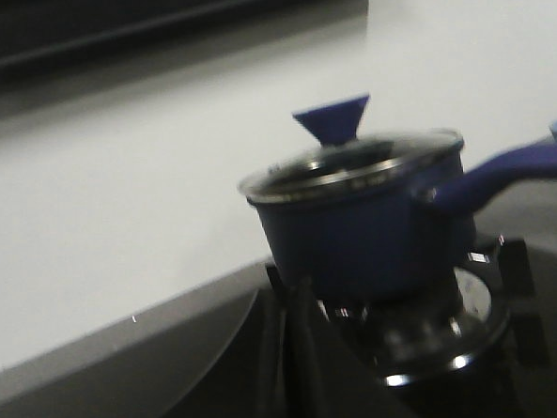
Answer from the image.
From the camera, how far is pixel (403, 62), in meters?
roughly 0.659 meters
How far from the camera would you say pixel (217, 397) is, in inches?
roughly 2.7 inches
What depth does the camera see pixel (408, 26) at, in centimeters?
roughly 65.2 centimeters
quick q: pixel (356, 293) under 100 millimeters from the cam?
no
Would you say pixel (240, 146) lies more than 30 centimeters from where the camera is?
yes
